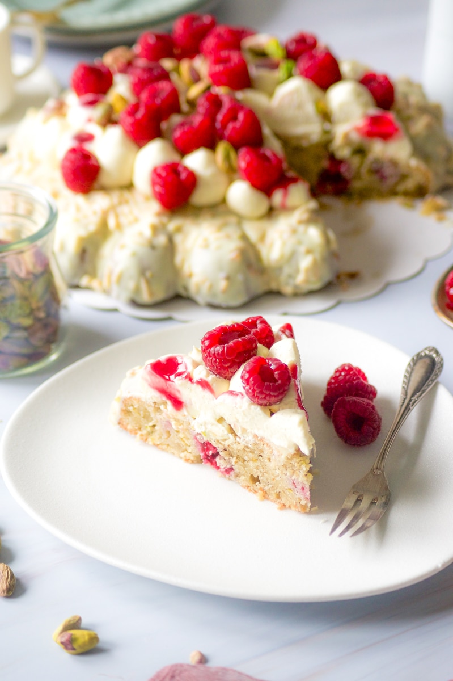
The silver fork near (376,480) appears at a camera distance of 47.1 centimetres.
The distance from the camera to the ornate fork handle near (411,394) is 50.6 centimetres.
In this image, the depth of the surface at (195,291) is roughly 61.0 centimetres.
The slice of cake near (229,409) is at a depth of 47.8 centimetres.
